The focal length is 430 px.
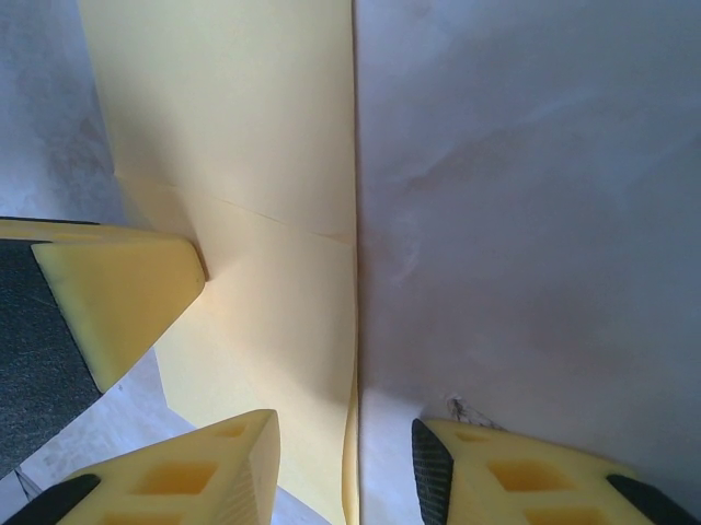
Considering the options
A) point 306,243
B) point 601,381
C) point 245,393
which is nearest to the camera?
point 601,381

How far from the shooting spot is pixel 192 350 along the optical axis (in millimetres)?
142

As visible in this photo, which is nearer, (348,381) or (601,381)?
(601,381)

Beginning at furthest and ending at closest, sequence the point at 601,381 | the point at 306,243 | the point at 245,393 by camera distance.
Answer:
the point at 245,393
the point at 306,243
the point at 601,381

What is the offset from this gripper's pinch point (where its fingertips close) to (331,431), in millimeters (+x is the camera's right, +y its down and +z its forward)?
(-6, 7, 16)

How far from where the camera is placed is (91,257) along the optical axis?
0.092m

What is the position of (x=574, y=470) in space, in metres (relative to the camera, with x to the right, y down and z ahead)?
(0.034, 0.031, 0.064)

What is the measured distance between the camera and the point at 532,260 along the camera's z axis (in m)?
0.064

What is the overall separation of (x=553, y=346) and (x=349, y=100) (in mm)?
53

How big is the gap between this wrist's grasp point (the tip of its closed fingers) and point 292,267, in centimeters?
3.8

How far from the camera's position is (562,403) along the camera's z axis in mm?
69

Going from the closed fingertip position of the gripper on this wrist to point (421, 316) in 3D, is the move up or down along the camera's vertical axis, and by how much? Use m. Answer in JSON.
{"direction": "up", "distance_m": 0.026}

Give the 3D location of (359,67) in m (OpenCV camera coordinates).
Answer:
(0.002, -0.033, 0.071)

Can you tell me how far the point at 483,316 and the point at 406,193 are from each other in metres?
0.025

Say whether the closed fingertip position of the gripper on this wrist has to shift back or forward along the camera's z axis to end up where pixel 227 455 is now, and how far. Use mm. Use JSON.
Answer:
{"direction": "back", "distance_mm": 24}

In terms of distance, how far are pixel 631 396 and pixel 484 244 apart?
0.030m

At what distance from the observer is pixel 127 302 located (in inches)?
3.87

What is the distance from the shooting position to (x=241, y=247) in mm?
107

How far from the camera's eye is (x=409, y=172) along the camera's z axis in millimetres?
72

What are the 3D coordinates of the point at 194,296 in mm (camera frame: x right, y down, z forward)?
(-42, 8, 116)

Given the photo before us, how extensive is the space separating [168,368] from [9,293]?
0.272 ft

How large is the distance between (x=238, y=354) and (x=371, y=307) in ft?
0.182

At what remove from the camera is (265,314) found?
4.34 inches

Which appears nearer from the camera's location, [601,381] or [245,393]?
[601,381]

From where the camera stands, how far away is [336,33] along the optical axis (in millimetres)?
72

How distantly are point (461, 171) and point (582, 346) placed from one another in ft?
0.105
